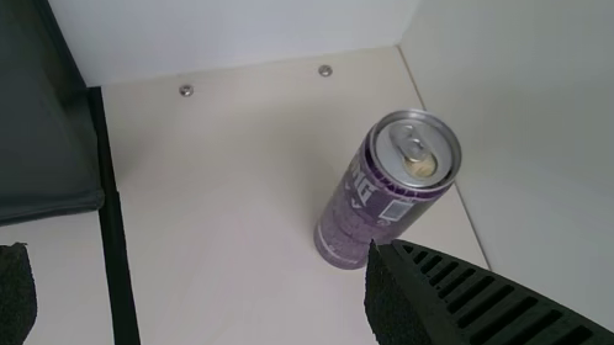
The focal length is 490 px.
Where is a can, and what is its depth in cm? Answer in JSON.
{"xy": [405, 164], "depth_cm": 27.1}
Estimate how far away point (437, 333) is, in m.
0.081
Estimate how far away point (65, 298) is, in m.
0.383
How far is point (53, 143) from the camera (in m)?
0.331
